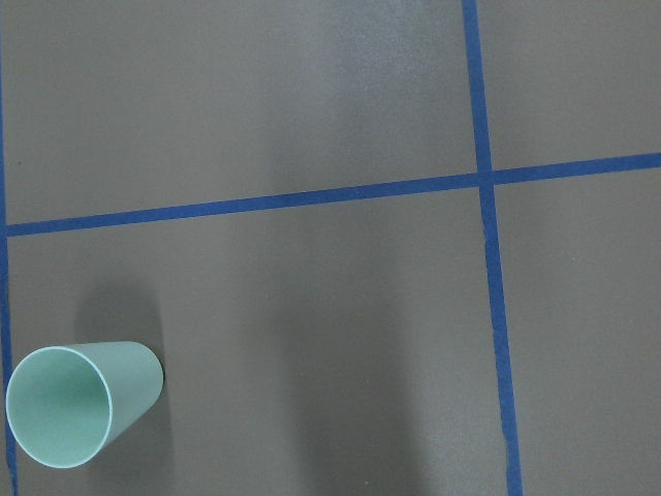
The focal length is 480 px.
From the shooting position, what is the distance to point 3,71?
411mm

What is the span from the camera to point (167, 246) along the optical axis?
382 mm

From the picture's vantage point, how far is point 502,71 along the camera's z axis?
34.2 cm

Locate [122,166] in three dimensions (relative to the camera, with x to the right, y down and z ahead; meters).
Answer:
(-0.171, -0.065, 0.390)

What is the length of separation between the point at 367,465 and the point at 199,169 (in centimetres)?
26.0

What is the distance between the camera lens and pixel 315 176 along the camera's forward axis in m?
0.363

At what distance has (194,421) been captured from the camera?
37.5 cm

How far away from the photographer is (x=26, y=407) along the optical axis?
31.9 centimetres

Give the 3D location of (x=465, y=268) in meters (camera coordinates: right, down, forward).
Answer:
(0.097, 0.016, 0.344)

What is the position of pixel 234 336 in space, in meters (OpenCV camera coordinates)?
(-0.075, 0.070, 0.371)

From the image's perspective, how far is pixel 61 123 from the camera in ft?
1.314

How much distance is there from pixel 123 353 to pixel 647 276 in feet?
1.210

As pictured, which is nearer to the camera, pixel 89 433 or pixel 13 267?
pixel 89 433

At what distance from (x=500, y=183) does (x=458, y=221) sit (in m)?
0.040

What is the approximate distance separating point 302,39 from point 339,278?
0.610ft

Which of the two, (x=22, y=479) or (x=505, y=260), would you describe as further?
(x=22, y=479)

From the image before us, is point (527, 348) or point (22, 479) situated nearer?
point (527, 348)

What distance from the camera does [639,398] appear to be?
1.062ft

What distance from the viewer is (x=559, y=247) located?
334 mm

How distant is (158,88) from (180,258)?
0.458ft

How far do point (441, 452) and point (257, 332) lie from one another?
161 millimetres
